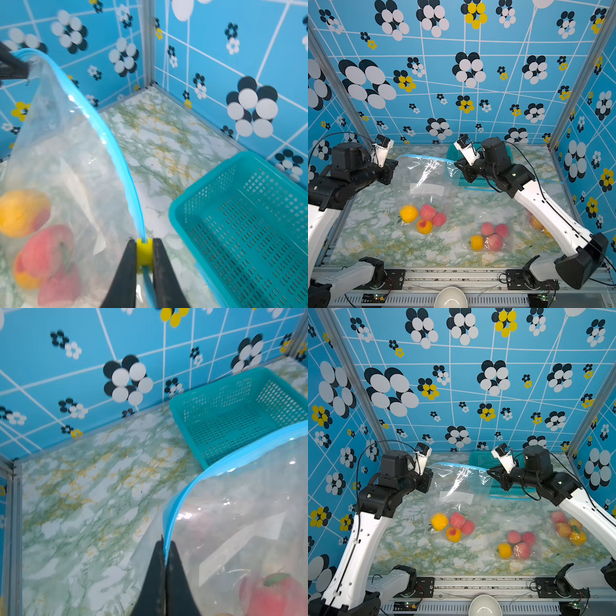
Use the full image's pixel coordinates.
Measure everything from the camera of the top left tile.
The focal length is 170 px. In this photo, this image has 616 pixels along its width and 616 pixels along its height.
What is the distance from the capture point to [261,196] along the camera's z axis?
1.468ft

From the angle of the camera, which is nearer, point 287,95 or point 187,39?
point 287,95

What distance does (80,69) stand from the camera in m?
0.59

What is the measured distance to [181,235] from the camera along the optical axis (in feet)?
1.09

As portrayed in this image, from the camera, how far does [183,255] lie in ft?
1.33

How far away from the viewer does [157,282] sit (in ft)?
0.22

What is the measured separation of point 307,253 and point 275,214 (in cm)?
8.9

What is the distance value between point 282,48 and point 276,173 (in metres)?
0.26

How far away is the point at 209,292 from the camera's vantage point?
369 mm

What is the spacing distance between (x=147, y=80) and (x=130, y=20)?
24.0 cm

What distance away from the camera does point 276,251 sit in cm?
42.1

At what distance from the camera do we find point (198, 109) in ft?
2.21

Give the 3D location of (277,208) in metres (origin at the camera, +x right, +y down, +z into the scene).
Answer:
(0.282, 0.117, 0.426)

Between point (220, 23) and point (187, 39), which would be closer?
point (220, 23)

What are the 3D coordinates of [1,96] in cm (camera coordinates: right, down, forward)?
(-46.8, -16.3, 48.2)
